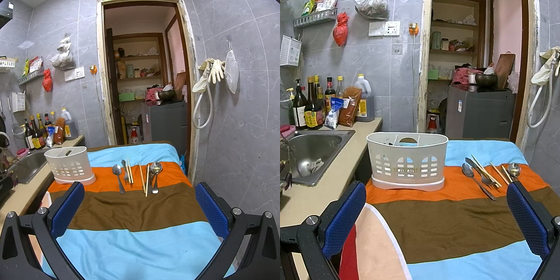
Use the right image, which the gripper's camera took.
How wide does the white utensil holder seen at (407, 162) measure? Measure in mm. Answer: 176 mm.
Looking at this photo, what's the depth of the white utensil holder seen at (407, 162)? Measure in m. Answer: 0.383 m.
